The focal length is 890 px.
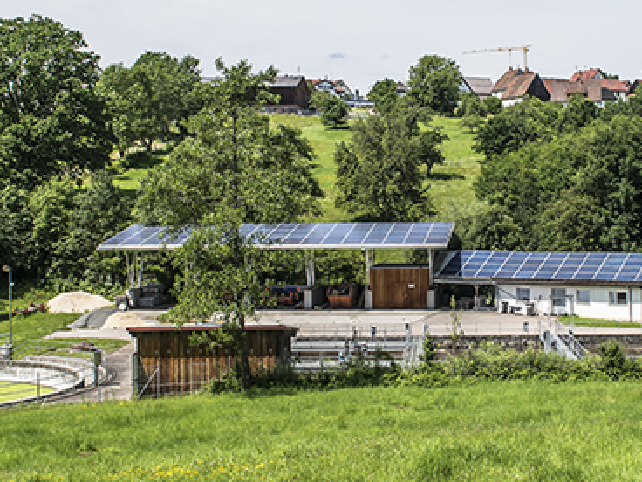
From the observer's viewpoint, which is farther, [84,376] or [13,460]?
[84,376]

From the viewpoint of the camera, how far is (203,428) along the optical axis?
714 inches

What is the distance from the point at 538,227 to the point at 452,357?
111ft

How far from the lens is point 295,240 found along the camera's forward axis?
175 ft

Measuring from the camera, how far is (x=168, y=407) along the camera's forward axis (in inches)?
889

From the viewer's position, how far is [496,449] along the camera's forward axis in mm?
11671

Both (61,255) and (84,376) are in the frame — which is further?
(61,255)

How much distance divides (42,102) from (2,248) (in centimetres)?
1536

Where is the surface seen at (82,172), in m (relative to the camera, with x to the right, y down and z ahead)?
(-17.84, -5.18, 70.48)

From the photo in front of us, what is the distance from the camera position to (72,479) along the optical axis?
12.0m

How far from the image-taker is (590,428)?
14.1m

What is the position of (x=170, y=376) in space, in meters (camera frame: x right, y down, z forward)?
(-4.95, 4.55, 30.41)

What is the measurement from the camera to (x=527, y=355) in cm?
2683

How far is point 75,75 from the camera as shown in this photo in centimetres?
7088

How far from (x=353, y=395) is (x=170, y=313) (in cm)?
721

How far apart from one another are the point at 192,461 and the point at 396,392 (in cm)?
1196

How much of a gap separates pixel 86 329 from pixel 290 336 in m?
21.7

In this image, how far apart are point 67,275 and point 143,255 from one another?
667 centimetres

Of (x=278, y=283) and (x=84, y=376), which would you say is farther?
(x=278, y=283)

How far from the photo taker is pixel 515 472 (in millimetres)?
10148

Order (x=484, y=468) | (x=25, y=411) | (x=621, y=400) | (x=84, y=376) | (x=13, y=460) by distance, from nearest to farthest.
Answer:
1. (x=484, y=468)
2. (x=13, y=460)
3. (x=621, y=400)
4. (x=25, y=411)
5. (x=84, y=376)

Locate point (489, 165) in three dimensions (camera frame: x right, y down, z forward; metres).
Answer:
(14.23, -6.36, 73.59)

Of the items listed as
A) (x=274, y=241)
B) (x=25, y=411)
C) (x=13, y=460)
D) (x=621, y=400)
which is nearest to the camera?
(x=13, y=460)
